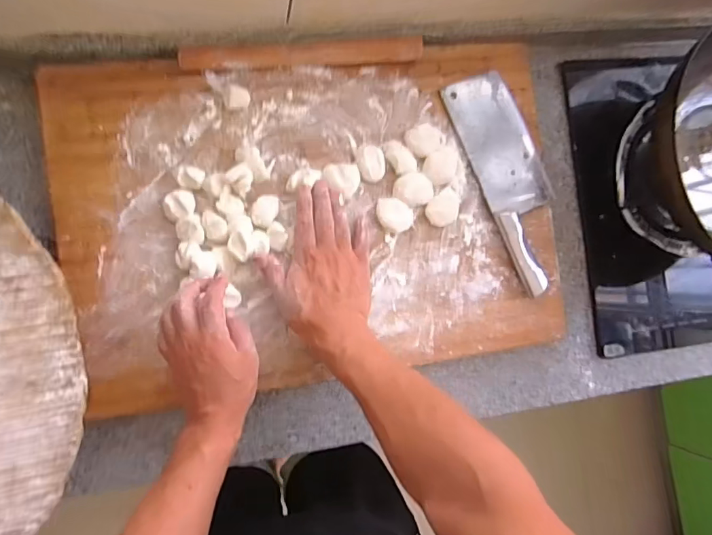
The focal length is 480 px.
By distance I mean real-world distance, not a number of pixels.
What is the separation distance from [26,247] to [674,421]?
1.679 m

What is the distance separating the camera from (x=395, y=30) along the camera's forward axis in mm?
580

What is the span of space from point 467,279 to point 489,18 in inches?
12.66

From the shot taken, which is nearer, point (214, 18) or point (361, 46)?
point (214, 18)

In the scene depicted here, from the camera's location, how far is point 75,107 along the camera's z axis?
0.510 meters

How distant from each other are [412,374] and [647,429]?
150.9cm

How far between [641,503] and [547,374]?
1.313m

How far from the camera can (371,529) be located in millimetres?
559

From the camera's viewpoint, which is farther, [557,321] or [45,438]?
[557,321]

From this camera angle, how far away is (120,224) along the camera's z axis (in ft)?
1.700

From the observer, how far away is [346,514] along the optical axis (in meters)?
0.586

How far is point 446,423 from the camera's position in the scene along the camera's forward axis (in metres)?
0.399

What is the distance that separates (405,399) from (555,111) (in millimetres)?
472

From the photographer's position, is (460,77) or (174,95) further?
(460,77)

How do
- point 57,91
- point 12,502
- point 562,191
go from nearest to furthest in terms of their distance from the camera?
point 12,502
point 57,91
point 562,191

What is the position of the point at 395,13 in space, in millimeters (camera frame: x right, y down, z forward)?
(45, -298, 565)

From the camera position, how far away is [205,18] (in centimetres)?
52.5

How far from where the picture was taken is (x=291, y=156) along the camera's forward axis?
1.854 feet

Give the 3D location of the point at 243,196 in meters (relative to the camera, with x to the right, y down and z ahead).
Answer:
(-0.131, -0.083, 0.548)

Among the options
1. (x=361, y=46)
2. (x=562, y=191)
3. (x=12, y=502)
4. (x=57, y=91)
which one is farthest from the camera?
(x=562, y=191)

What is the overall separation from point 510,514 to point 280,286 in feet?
1.011

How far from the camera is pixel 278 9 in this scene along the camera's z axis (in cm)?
53.9

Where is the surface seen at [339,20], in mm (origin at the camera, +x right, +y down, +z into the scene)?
(-20, -289, 559)
